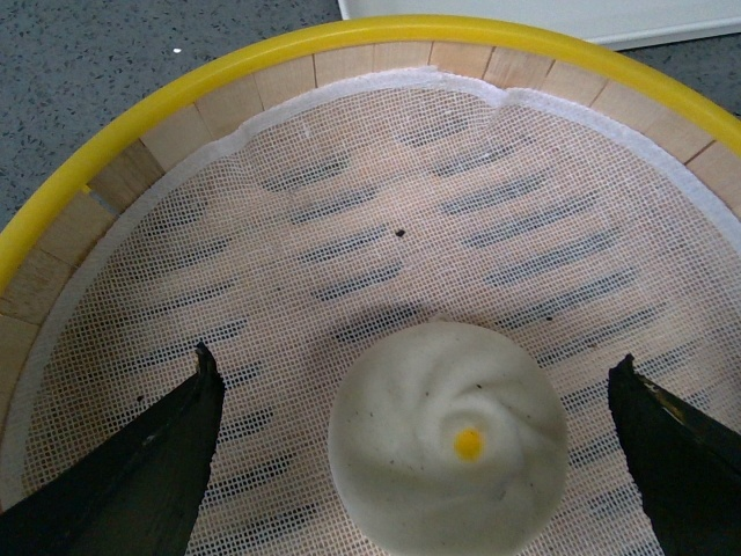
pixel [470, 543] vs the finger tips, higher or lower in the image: lower
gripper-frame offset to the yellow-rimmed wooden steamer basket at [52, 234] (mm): left 85, up 25, forward 24
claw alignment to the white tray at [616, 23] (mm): right 106, up 68
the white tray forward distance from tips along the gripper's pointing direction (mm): 167
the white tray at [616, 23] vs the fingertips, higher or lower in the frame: higher
